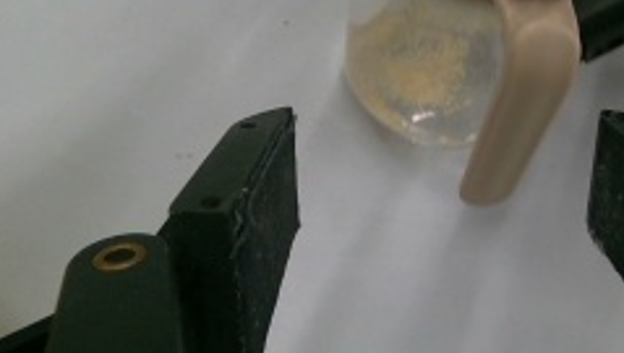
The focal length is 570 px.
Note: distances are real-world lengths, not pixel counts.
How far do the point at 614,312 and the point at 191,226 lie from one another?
193 millimetres

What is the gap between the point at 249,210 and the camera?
0.08 m

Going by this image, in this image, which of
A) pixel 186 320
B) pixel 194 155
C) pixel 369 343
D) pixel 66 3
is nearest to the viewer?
pixel 186 320

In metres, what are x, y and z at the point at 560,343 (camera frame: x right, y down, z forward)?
(0.090, 0.061, 0.199)

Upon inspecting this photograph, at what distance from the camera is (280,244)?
0.319 feet

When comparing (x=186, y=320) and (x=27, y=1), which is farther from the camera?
(x=27, y=1)

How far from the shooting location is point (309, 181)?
8.34 inches

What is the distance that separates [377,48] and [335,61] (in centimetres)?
4.1

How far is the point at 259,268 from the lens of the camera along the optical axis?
0.281 ft

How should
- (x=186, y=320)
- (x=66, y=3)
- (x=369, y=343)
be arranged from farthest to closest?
(x=66, y=3), (x=369, y=343), (x=186, y=320)

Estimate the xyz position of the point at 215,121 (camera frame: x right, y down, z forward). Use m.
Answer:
(-0.035, -0.021, 0.217)

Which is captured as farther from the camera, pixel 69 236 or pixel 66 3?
pixel 66 3

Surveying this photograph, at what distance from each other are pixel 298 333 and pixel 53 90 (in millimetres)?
121

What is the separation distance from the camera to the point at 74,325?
0.06 m

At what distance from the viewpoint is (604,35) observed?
14.8 cm

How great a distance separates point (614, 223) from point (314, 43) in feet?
0.56

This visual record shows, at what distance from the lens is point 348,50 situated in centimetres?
22.9

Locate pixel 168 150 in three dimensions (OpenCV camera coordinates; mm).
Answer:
(-50, -10, 208)

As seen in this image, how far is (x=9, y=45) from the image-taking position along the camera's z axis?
217mm

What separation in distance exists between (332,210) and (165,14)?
4.17 inches

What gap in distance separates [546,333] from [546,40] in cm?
11.8

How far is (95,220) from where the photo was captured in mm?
193
